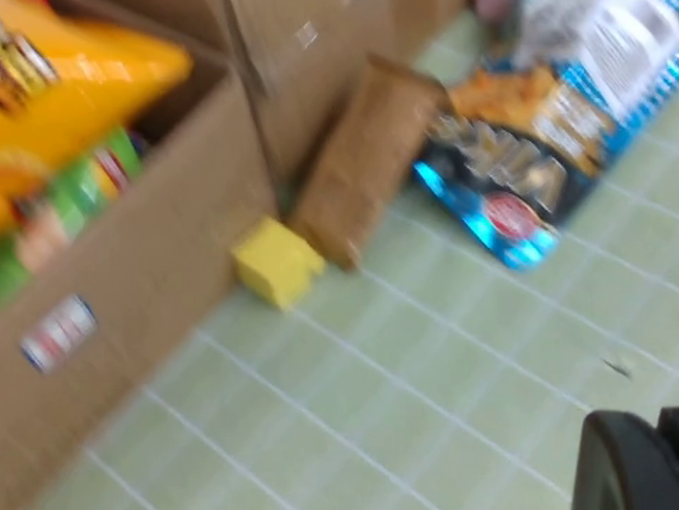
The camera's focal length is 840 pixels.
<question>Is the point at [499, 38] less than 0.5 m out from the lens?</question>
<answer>No</answer>
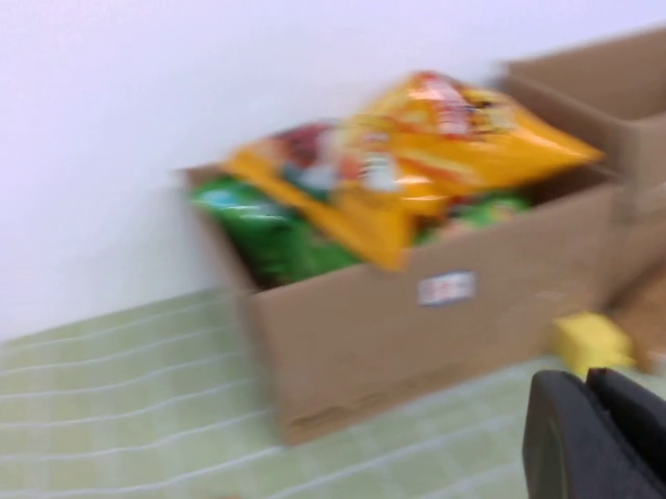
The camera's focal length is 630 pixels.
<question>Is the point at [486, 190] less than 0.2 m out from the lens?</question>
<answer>No</answer>
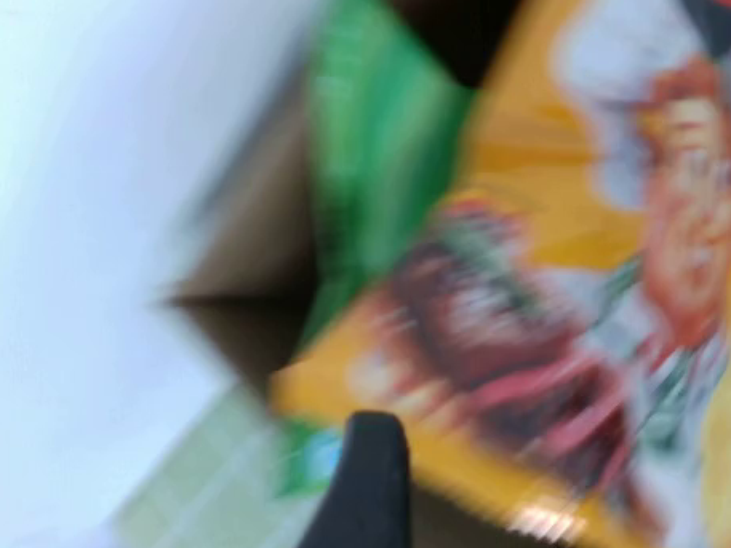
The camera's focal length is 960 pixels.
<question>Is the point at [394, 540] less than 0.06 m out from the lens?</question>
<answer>No</answer>
